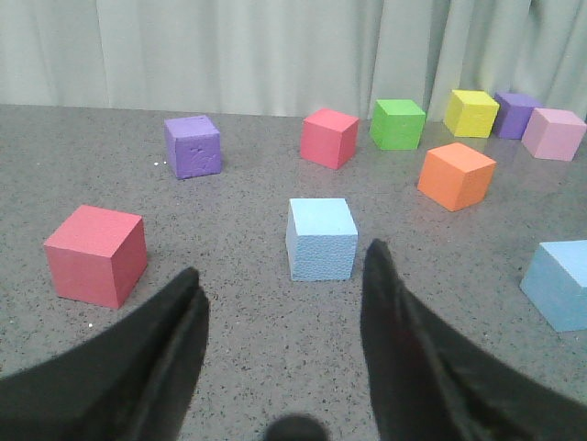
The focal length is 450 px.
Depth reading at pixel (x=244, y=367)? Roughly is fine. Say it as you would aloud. Thirty-six centimetres
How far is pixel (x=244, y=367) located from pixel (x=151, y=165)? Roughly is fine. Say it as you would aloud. Thirty-four centimetres
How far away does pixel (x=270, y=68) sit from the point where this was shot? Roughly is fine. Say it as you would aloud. Seventy-three centimetres
